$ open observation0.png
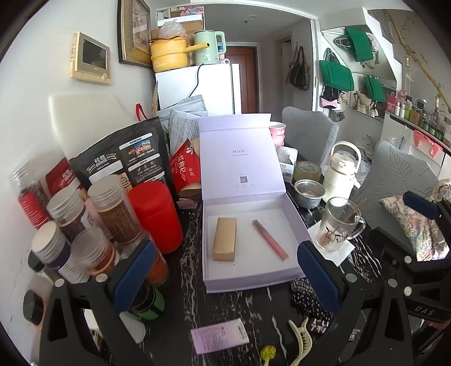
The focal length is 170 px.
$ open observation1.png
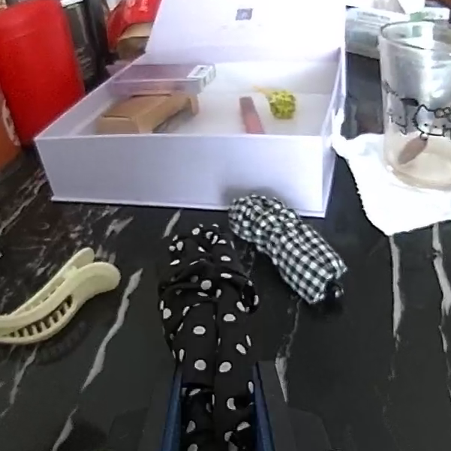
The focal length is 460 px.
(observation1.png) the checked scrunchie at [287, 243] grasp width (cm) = 3.0
